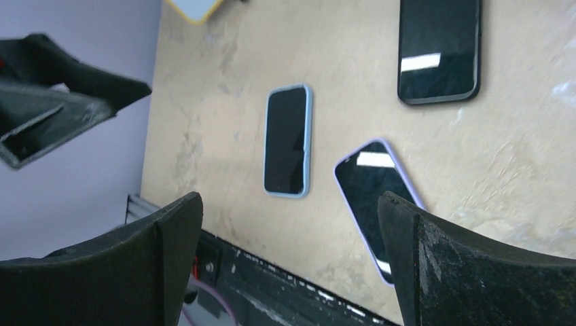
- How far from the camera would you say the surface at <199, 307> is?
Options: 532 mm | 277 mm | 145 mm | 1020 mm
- 532 mm
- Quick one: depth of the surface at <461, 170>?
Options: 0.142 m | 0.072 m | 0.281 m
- 0.281 m
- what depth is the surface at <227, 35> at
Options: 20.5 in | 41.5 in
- 20.5 in
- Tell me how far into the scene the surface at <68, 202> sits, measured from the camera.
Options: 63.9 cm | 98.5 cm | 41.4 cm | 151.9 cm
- 63.9 cm
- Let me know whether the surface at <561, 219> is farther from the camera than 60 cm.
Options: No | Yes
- No
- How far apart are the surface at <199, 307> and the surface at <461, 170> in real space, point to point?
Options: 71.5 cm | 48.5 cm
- 48.5 cm
